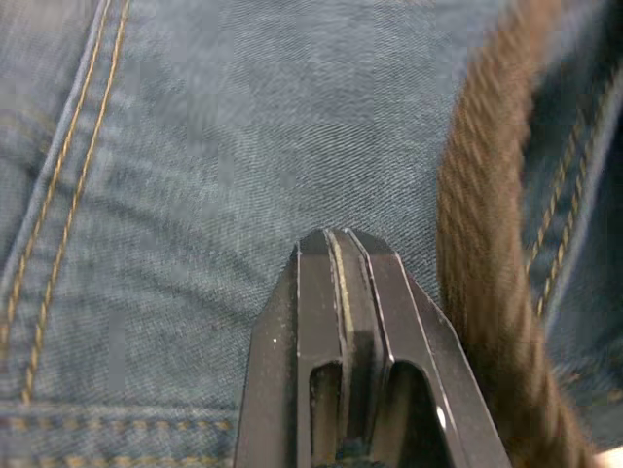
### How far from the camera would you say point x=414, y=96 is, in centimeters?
Approximately 11.3 centimeters

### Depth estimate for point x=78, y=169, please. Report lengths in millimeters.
Approximately 91 millimeters

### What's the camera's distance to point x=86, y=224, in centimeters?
Approximately 8.7 centimeters

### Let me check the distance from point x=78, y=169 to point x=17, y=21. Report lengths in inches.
Approximately 2.0 inches

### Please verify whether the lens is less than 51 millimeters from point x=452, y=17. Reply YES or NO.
NO

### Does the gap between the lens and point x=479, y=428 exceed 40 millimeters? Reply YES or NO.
YES

